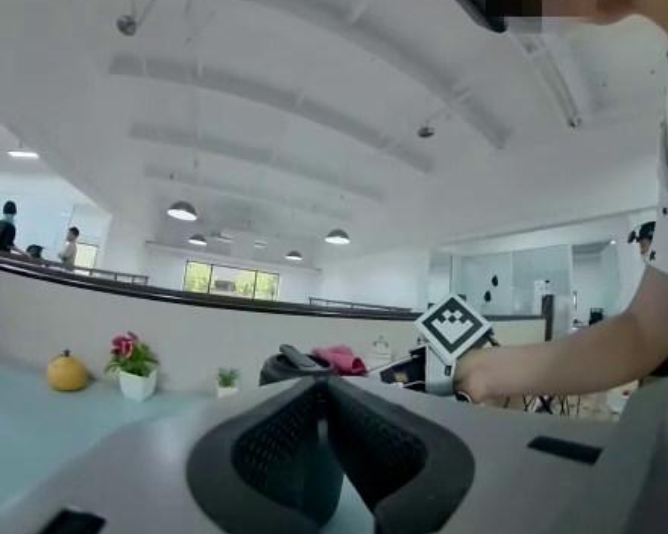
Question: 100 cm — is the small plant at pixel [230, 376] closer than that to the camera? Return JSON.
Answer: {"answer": true}

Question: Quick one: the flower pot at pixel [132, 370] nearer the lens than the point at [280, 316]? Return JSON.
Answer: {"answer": true}

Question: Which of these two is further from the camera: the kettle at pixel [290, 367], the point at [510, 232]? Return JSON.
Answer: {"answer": "point at [510, 232]"}

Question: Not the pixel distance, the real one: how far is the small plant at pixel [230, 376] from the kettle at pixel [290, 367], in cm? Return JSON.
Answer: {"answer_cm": 38.5}

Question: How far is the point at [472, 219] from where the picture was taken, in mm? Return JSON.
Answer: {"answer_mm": 3458}

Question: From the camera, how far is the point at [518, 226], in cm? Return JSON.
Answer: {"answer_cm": 279.4}

